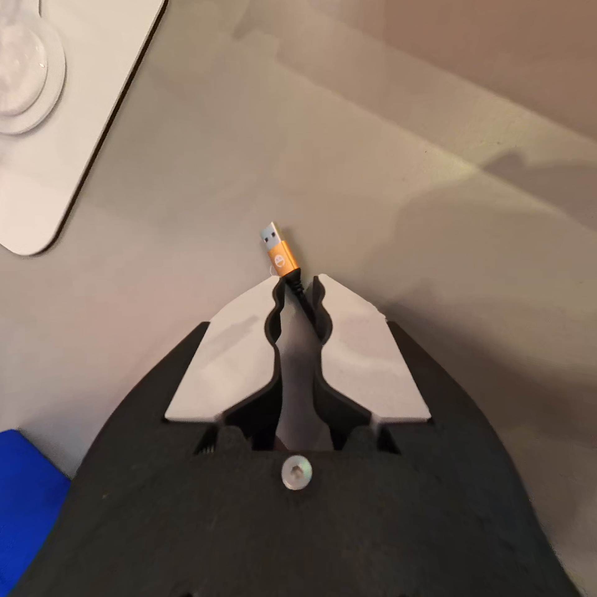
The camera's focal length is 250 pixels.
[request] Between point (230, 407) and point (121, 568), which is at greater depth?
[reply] Point (230, 407), by depth.
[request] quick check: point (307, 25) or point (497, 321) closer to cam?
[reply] Point (497, 321), by the look of it.
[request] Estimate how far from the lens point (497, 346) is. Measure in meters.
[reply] 0.128 metres.
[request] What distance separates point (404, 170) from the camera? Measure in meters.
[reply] Maybe 0.138 metres.
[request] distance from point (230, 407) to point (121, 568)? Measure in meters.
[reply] My estimate is 0.031 metres.
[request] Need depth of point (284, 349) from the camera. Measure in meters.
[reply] Estimated at 0.149 metres.
